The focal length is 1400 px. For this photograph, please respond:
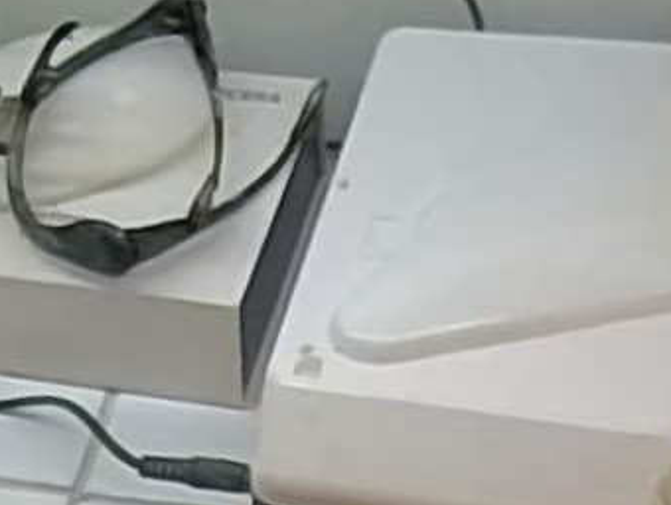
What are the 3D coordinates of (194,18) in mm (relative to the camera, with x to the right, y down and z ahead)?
(-52, -85, 514)

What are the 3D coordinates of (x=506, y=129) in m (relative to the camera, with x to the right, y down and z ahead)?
(0.054, -0.039, 0.462)

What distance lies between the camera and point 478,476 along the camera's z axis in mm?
369

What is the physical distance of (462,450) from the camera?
369 millimetres

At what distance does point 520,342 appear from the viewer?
388 mm

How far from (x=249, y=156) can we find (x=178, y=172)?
0.085ft

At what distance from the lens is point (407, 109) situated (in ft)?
1.558

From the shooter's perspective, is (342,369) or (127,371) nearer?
(342,369)

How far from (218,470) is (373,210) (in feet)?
0.308

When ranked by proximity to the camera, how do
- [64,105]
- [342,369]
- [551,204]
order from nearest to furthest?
1. [342,369]
2. [551,204]
3. [64,105]

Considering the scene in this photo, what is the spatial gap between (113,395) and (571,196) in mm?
163

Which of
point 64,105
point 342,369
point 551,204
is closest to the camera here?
point 342,369

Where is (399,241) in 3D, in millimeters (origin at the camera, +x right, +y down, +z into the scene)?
(19, -3, 422)

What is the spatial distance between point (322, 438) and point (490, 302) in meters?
0.066

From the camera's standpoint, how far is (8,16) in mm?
594

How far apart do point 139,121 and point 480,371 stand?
178mm

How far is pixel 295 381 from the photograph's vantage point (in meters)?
0.376

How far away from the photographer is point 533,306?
39.9 cm

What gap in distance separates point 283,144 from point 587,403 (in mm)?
168

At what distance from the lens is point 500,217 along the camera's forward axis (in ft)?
1.407

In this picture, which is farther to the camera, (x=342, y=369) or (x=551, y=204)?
(x=551, y=204)

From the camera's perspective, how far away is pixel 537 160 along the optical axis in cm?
45.0
